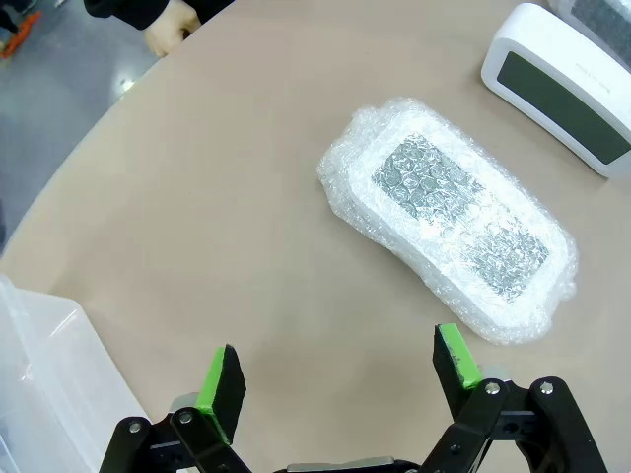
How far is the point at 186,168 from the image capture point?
0.919 feet

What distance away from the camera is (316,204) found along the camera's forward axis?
0.256m

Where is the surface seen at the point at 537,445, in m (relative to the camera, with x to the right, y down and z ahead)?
(0.067, 0.061, 0.079)

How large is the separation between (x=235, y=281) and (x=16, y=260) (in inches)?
11.80

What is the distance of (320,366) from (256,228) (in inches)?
4.36

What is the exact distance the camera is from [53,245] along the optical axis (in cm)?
30.4

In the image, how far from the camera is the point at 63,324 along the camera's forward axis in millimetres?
231

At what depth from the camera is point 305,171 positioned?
261 millimetres

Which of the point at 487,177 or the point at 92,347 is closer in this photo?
the point at 487,177

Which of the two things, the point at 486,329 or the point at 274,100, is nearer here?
the point at 486,329

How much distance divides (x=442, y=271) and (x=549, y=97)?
14.8 cm

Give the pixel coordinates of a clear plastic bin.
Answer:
[39,385]

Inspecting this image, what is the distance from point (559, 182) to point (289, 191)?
20.7cm

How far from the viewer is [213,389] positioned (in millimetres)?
108

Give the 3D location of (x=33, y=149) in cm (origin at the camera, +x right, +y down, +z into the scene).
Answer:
(-154.5, -50.3, 146.9)

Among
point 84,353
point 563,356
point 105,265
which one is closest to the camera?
point 563,356

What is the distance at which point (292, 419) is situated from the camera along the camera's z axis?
242 mm

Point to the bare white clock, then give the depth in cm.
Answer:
(562,89), 17.8 cm

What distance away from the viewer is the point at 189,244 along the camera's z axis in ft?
0.892
